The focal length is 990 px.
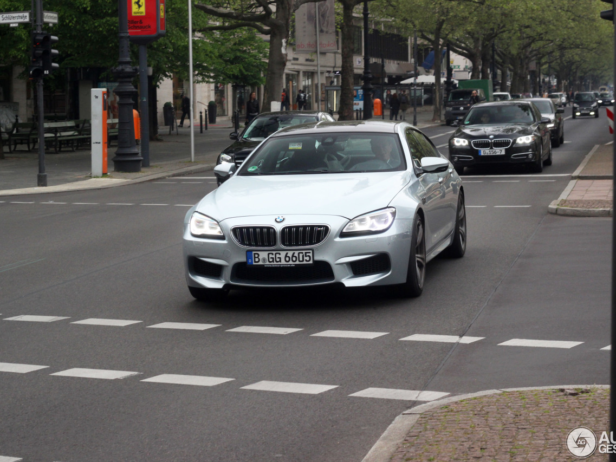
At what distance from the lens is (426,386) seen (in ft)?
18.1

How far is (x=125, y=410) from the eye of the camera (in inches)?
204

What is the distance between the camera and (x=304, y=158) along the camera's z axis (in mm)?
9203

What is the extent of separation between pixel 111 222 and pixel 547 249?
6.73 m

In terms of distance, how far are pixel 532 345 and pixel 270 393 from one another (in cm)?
194

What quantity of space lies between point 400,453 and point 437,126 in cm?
5146

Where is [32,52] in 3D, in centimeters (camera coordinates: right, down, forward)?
(-566, -366, 2029)

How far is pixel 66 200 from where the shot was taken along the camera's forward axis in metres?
18.8

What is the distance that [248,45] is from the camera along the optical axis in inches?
2129

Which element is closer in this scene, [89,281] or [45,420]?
[45,420]

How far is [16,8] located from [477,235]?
60.4 ft

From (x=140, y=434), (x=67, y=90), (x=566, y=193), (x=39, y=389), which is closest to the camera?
(x=140, y=434)

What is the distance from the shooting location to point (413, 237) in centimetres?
793

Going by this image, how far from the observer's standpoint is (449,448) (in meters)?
4.12

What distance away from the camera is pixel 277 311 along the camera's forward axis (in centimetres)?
791

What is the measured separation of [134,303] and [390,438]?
4.48 m

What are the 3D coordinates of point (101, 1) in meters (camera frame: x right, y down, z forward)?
(-6.15, -6.81, 29.34)

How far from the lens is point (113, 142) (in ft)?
122

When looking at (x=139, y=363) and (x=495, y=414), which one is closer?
(x=495, y=414)

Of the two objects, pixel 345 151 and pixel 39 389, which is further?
pixel 345 151

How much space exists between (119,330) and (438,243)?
333cm

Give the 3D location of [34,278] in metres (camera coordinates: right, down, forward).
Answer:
(-2.74, 0.47, 9.91)

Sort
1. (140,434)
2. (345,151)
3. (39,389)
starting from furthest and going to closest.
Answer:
(345,151) > (39,389) > (140,434)
